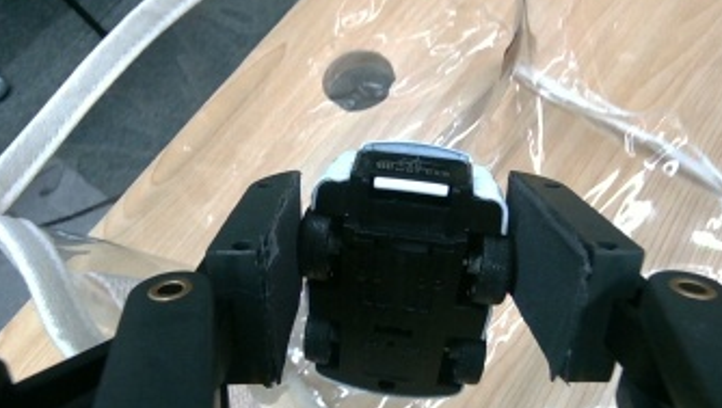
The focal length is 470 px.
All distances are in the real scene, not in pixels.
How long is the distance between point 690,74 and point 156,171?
36.1 cm

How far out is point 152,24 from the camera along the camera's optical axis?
139 mm

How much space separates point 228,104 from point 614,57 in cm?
26.8

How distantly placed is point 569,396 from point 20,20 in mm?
1701

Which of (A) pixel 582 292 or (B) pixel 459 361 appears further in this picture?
(B) pixel 459 361

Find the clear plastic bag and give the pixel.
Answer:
(664,98)

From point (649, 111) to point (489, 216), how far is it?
25.4 cm

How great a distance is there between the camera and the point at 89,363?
6.7 cm

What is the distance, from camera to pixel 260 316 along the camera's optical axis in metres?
0.08

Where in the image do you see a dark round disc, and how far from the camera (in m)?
[357,76], 0.332 m

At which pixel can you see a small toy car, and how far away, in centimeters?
(400, 277), 10.2 centimeters

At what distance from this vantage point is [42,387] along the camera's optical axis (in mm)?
64

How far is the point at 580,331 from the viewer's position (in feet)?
0.25

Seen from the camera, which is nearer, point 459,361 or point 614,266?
point 614,266

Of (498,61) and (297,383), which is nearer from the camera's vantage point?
(297,383)

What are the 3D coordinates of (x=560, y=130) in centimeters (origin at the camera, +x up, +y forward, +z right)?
(4.6, 29.2, 12.6)

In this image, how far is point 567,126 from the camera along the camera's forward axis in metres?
0.29

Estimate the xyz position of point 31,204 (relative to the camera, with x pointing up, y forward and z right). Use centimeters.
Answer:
(-0.1, 112.5, -78.1)

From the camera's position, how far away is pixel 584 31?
1.054 feet

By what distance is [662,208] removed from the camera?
0.26 metres
